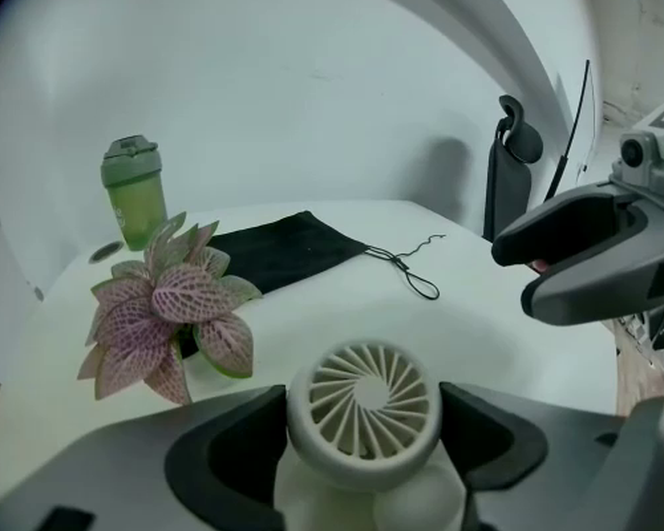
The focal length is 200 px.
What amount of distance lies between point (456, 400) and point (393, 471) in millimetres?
43

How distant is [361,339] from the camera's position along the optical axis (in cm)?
10.1

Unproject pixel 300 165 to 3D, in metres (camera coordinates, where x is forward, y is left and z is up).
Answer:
(0.471, 0.079, 0.243)

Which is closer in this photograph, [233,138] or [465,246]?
[465,246]

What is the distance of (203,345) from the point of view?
7.0 cm

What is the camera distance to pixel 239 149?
39.7 centimetres

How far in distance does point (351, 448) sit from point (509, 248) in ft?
0.507

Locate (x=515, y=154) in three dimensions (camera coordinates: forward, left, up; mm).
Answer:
(450, -572, 385)

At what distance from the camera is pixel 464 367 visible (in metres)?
0.125

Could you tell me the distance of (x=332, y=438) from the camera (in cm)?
7.0

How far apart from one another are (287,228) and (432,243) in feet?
0.782

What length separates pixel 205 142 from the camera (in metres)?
0.359

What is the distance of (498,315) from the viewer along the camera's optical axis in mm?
174

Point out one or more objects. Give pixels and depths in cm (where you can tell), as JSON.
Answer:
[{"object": "pink-veined plant", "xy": [164, 308]}, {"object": "small round white fan", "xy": [365, 401], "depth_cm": 8.1}]

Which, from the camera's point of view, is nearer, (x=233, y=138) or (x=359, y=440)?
(x=359, y=440)

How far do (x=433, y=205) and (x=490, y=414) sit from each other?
0.827 meters

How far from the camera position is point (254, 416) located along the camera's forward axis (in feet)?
0.220

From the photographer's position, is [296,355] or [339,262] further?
[339,262]
